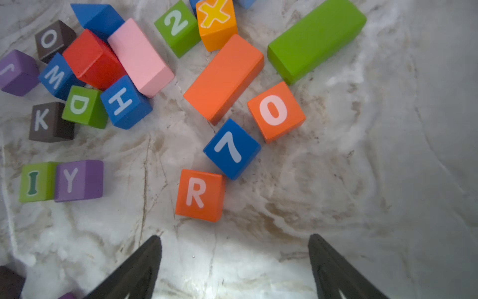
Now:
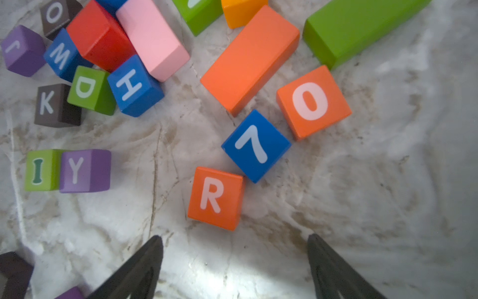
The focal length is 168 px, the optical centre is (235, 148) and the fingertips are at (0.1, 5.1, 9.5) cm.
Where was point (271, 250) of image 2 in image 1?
[249, 238]
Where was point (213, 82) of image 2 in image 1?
[195, 96]
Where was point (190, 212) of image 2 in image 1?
[177, 209]
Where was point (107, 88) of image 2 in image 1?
[99, 104]
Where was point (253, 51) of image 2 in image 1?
[226, 70]
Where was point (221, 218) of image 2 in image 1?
[205, 212]
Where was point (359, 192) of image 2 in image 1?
[318, 182]
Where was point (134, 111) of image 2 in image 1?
[124, 124]
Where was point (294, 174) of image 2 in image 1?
[265, 171]
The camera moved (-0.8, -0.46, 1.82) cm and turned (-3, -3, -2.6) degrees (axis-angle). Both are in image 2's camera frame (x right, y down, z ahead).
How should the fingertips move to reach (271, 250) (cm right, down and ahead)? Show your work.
Same point in image 1: (249, 238)
Lens distortion: small
With the camera's turn undone = (249, 238) rotated by (3, 3, 2.6) degrees = (254, 228)
Disparity in y = 228 - 250 = -22 px
Pixels from centre = 228 - 148 = 80 px
Depth = (focal length * move down - pixels from centre * move ahead) / disparity = (168 * (-0.46) - 80 * 1.82) / (-22) = (-77.28 - 145.6) / (-22) = -222.88 / (-22) = 10.1 cm
Right of the camera ≈ 2.2 cm
Down from the camera ≈ 5.7 cm
Offset = (right, down, depth) - fingertips = (2.2, 5.7, 10.1) - (0.1, 5.1, 9.5) = (2.1, 0.6, 0.6) cm
Between the fingers? maybe
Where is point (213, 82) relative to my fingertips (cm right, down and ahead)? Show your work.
Same point in image 1: (195, 96)
Lens distortion: small
With the camera's turn undone = (195, 96) rotated by (3, 3, 2.6) degrees = (206, 85)
Disparity in x = 206 - 213 = -7 px, too small to triangulate
Estimated depth ≈ 10.4 cm
Right of the camera ≈ -1.4 cm
Down from the camera ≈ -3.8 cm
Offset = (right, down, depth) - fingertips = (-1.4, -3.8, 10.4) - (0.1, 5.1, 9.5) = (-1.5, -8.9, 0.9) cm
Between the fingers? no
